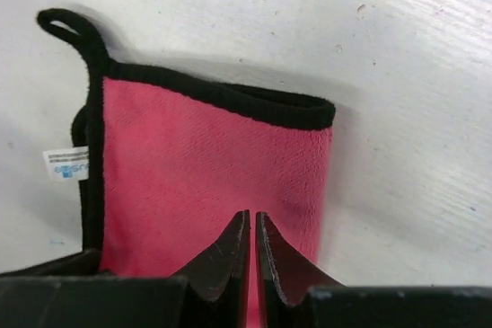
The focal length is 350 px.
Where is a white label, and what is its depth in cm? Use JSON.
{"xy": [66, 164], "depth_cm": 22.0}
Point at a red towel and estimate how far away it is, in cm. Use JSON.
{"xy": [188, 151], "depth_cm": 18.3}
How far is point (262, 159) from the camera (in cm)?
17.0
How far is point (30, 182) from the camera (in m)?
0.258
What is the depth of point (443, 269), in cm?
18.4
